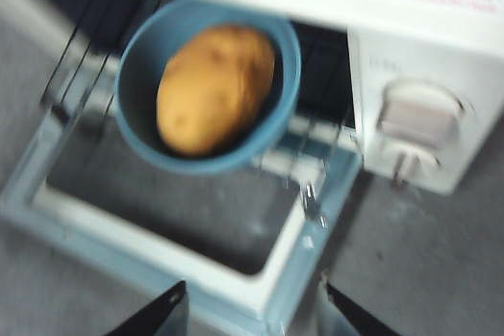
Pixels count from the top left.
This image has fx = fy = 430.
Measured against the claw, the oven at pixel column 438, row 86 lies right.
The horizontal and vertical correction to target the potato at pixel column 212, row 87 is twenty-five millimetres left and forty-five millimetres up.
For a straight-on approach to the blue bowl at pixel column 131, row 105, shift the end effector eighty-two millimetres left and thirty-one millimetres up.
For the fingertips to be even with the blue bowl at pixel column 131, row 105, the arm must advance one hundred eighty-four millimetres.
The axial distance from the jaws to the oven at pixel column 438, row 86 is eighty-two millimetres.
